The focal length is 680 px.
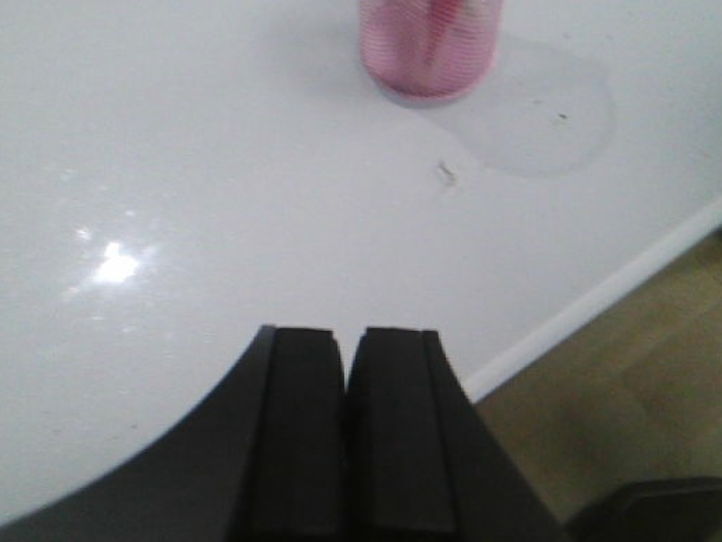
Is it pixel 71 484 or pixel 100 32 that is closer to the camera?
pixel 71 484

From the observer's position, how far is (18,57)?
417mm

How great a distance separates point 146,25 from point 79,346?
20.9 cm

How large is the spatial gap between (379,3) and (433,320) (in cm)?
15.9

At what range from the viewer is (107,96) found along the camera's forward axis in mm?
401

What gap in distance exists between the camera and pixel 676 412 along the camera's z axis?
102.8 cm

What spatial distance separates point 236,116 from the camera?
0.390 m

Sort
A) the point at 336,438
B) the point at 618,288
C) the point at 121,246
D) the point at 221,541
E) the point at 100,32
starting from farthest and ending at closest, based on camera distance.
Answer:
the point at 100,32, the point at 121,246, the point at 618,288, the point at 336,438, the point at 221,541

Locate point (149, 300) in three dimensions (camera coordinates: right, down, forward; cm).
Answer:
(-10.8, 1.5, 34.7)

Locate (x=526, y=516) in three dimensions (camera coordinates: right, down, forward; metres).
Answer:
(0.018, 0.026, 0.075)

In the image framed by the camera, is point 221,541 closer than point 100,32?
Yes

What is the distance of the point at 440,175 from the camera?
0.366m

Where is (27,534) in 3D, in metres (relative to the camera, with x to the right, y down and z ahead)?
(-0.030, 0.024, 0.063)

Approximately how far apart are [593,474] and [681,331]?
26.5 cm

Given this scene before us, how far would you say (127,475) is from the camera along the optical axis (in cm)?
7.5

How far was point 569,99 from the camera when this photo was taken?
381 mm

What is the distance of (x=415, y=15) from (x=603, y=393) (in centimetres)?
84.6

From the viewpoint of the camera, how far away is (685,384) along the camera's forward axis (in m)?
1.042

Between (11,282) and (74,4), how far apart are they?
0.637 feet

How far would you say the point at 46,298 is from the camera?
351 mm

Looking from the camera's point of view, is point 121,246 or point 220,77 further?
point 220,77

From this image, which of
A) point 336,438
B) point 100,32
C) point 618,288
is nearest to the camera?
point 336,438

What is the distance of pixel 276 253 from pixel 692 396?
0.886 m
